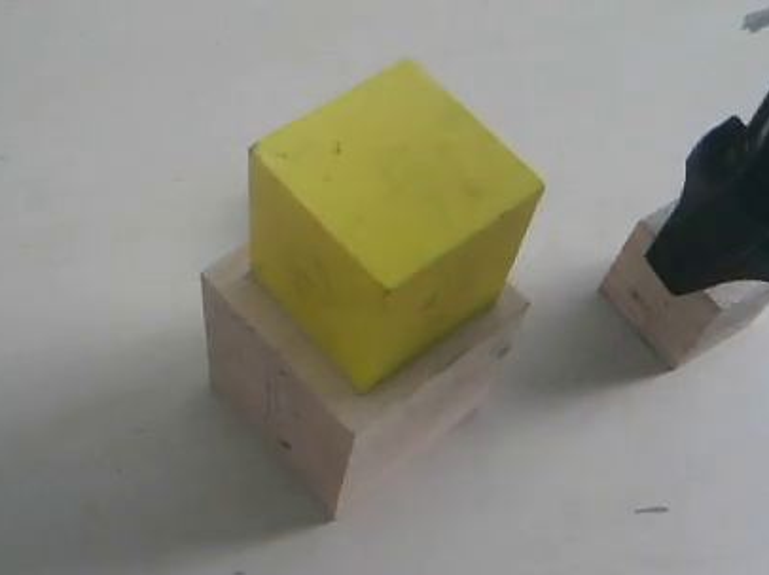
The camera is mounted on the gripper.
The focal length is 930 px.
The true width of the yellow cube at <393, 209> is 8.1 cm.
